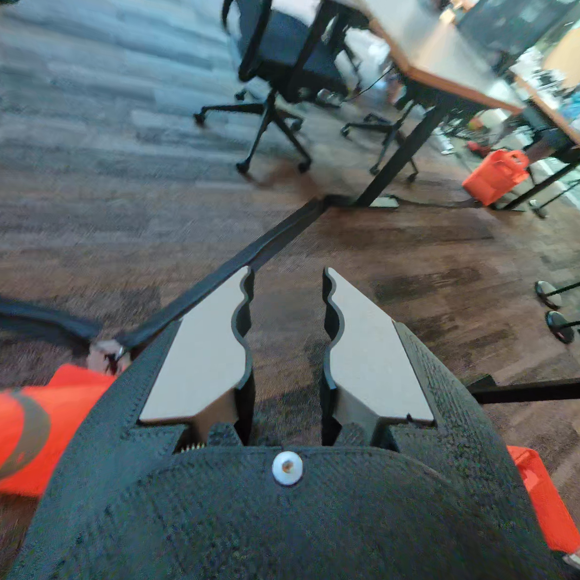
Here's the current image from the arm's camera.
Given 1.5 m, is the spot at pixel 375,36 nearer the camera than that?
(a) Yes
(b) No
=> b
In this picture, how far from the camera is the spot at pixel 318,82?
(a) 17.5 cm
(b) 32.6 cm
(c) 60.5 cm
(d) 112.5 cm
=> d
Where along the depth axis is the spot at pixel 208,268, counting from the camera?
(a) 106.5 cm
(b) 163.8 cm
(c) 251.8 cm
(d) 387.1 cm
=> a
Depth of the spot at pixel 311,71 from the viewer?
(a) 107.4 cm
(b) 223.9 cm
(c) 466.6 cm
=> a
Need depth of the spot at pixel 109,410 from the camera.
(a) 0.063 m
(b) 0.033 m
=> a
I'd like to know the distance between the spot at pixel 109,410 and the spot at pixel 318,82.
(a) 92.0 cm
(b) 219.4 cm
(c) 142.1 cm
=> c
